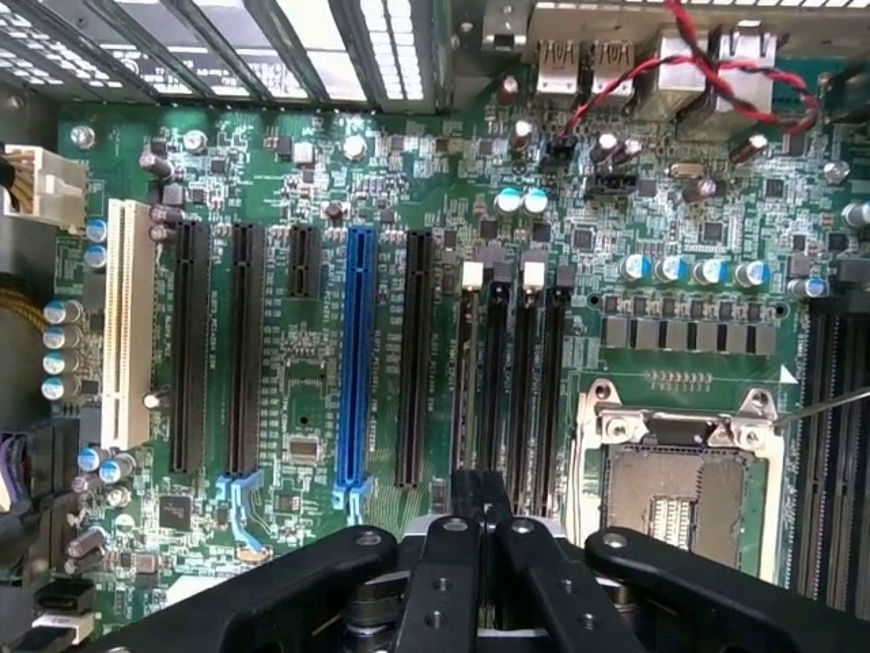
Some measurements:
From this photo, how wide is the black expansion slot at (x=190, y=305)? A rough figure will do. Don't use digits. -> twelve millimetres
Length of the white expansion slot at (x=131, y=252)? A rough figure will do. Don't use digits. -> eighty-five millimetres
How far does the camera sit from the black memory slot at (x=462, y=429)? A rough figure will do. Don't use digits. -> one hundred ninety-two millimetres
